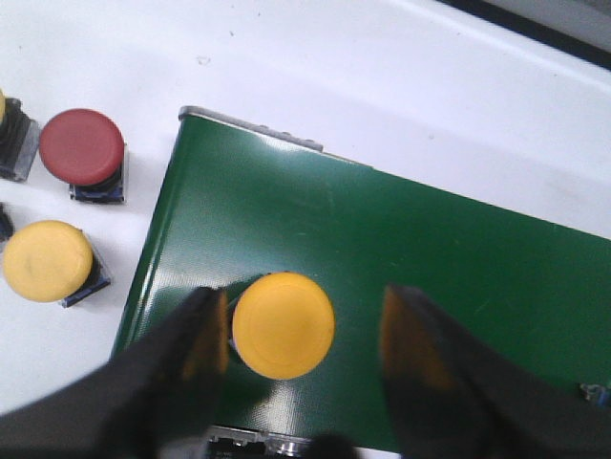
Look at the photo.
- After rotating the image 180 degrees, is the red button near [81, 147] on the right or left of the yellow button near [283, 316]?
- Right
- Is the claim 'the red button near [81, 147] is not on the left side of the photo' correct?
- No
